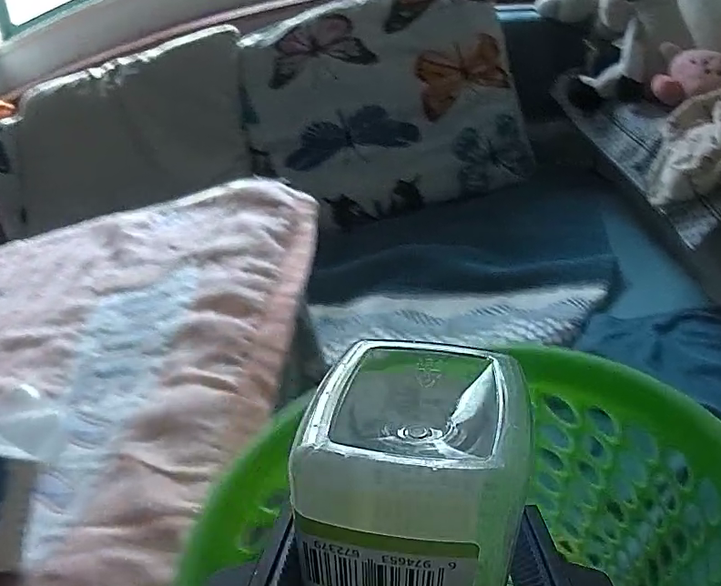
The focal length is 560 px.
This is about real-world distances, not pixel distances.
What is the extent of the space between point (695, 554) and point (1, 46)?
96.49 inches

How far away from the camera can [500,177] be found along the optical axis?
113.9 centimetres

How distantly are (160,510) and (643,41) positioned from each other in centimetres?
109.3

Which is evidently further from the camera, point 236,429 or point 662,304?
point 662,304

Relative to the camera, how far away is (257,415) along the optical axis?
11.91 inches

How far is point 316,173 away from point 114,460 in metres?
0.902

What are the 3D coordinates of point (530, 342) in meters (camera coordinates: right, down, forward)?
(0.213, 0.060, 0.683)

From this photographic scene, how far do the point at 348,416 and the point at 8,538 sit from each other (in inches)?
9.04

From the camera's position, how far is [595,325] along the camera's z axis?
72.0cm

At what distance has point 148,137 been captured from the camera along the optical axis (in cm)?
111.1

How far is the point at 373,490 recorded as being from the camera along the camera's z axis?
0.304 feet

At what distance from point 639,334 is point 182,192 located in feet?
2.999

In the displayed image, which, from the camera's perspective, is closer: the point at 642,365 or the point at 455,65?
the point at 642,365

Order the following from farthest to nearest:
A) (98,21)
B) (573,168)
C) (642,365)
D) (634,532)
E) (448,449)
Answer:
(98,21) → (573,168) → (642,365) → (634,532) → (448,449)

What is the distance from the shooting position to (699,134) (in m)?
0.718

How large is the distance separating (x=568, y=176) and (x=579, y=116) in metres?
0.136

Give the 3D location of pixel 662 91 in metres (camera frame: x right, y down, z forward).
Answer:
(0.529, -0.386, 0.867)

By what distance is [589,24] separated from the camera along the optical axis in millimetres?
1083

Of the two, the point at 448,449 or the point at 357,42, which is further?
the point at 357,42

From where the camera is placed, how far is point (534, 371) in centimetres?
27.1

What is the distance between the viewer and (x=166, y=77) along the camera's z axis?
3.555 feet

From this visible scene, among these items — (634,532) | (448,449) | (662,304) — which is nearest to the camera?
(448,449)

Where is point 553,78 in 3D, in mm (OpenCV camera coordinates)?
(421, -501, 1162)
